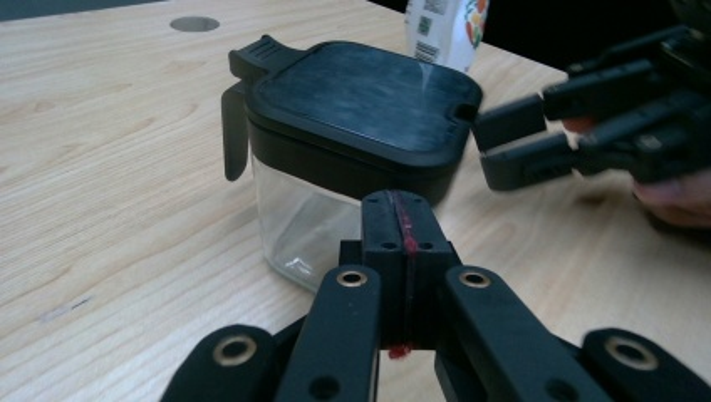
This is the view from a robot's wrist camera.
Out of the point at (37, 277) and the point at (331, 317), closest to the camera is the point at (331, 317).
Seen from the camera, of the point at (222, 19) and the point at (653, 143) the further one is the point at (222, 19).
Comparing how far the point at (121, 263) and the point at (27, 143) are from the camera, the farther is the point at (27, 143).
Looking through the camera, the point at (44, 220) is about 17.9 cm away.
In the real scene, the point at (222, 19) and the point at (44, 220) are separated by 31.1 cm, point to point.
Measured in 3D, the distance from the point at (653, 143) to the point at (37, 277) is 27.3 cm.
